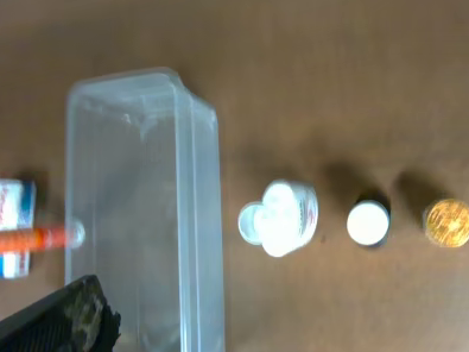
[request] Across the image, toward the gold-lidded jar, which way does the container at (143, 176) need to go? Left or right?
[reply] Right
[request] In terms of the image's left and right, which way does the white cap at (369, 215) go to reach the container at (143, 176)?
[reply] Left
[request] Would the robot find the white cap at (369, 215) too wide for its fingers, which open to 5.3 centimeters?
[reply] No
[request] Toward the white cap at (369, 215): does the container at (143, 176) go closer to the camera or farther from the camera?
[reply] Closer
